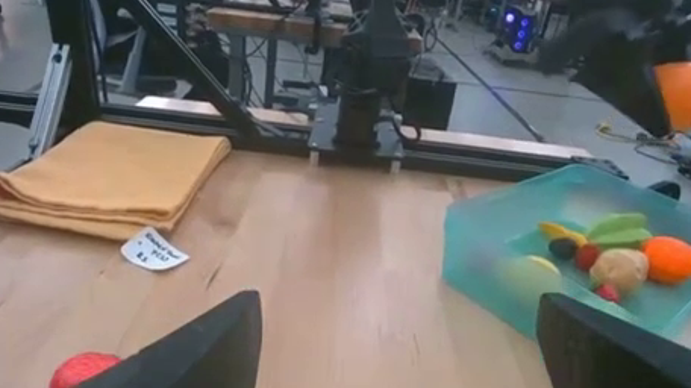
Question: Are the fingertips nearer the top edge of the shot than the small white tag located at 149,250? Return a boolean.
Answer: False

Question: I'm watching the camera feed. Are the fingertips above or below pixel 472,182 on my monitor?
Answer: Below

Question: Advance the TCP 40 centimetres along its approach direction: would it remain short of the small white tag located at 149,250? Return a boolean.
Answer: False

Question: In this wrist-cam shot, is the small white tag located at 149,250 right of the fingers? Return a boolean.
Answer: False

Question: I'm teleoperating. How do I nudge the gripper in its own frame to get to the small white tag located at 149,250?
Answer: Left: 17.9 centimetres; down: 10.4 centimetres; forward: 29.5 centimetres

